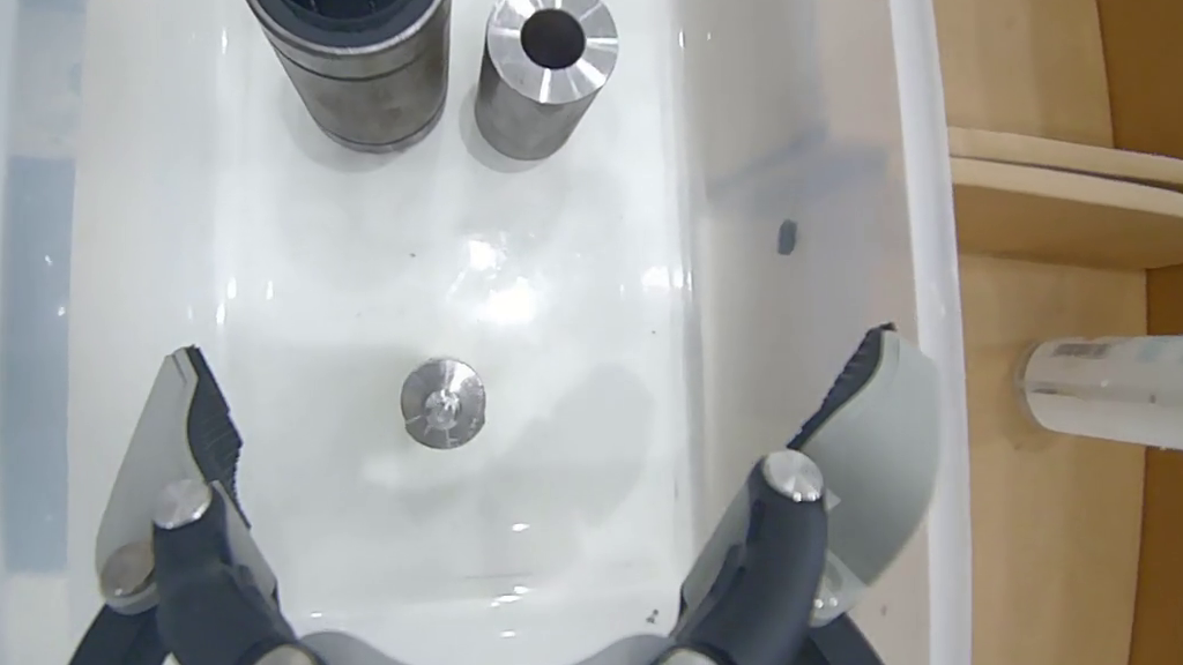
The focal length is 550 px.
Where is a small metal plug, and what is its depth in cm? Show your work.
Position in the image: (445, 405)
Edges: (443, 358), (443, 449)
Apparent size = 449 − 358 = 91 px
Physical size ≈ 2.5 cm
Distance from the camera = focal length × physical size ÷ apparent size = 550 × 2.5 ÷ 91 = 15.1 cm
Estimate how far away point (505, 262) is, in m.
0.205
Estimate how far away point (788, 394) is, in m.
0.162
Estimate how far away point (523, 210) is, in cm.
20.6
